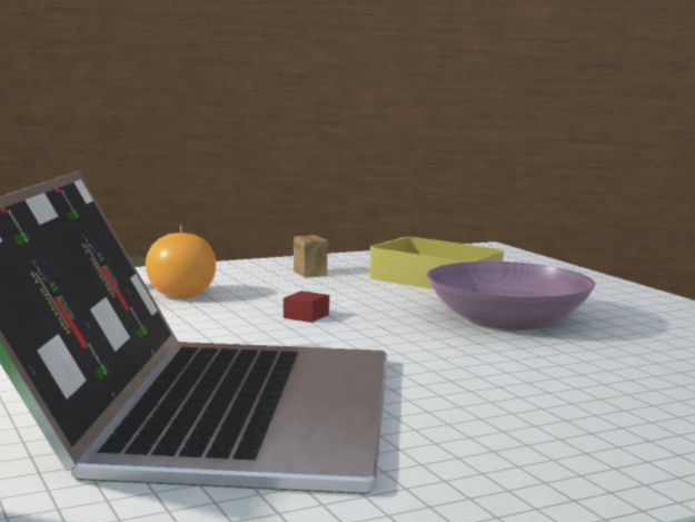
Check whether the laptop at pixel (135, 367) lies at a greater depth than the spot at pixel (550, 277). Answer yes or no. no
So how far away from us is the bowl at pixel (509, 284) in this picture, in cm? 122.2 centimetres
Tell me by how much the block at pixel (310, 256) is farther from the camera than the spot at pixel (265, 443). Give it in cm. 60.3 centimetres
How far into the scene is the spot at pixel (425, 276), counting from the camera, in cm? 129.8 centimetres
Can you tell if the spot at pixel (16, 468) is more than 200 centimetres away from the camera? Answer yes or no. no
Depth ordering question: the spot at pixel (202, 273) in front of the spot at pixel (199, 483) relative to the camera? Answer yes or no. no
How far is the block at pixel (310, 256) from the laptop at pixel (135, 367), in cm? 50.4 centimetres
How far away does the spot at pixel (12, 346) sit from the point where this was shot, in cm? 68.9 centimetres
